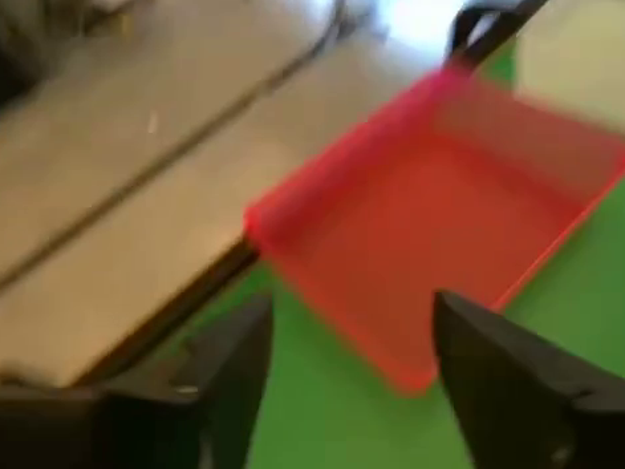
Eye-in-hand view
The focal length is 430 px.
Q1. how far away is the point at (x=133, y=137) from the camera in this shot
A1. Approx. 176.1 centimetres

Q2. How far away from the viewer does the point at (x=329, y=392) sit?
A2. Approx. 31.7 centimetres

Q3. If I'm looking through this camera, how far away is the point at (x=453, y=431)?
A3. Approx. 29.0 centimetres

Q4. which one is more distant the point at (x=170, y=59) or the point at (x=506, y=16)
A4. The point at (x=170, y=59)

Q5. Hey, which is nearer the camera, the point at (x=413, y=347) or the point at (x=511, y=412)?
A5. The point at (x=511, y=412)

Q6. Kindly provide the distance between the point at (x=413, y=347) and the point at (x=511, y=412).
A6. Approx. 26.9 centimetres

